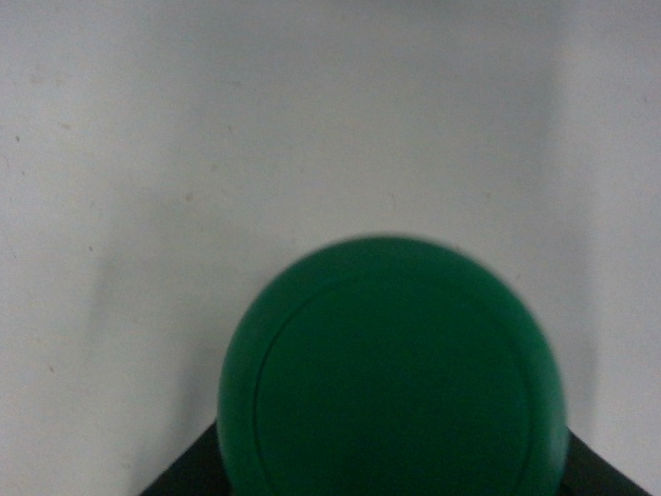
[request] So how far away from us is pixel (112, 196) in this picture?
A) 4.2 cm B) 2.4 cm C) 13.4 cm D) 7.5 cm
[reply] C
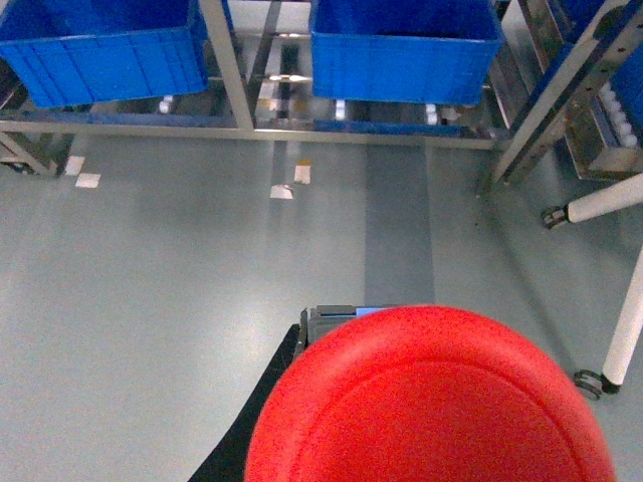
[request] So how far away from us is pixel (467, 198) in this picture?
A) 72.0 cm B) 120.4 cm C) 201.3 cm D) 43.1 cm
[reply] B
